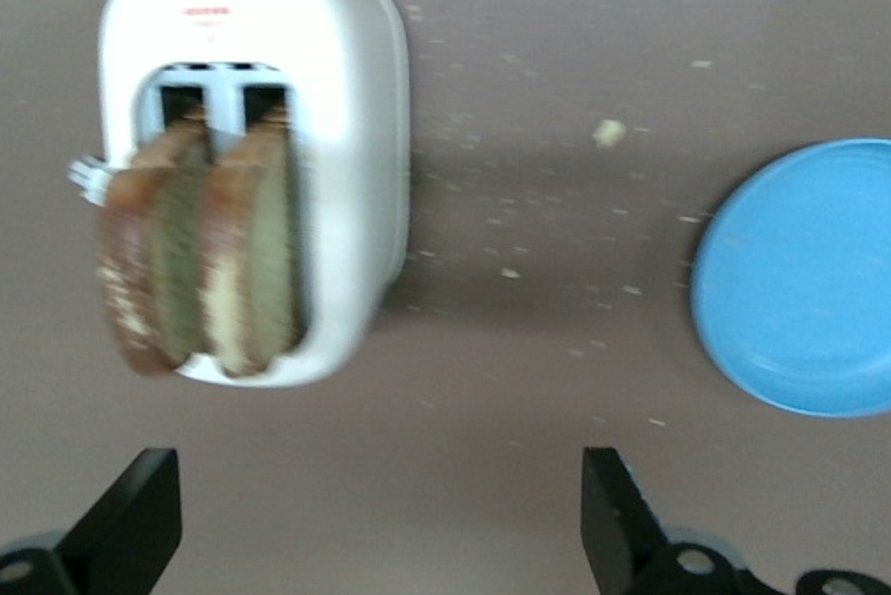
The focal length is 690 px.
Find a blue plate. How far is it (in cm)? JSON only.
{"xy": [837, 288], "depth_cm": 47.6}
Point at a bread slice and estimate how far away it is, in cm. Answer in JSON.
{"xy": [249, 203], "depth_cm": 27.8}
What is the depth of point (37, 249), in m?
0.53
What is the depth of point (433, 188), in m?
0.49
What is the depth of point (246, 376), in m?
0.29
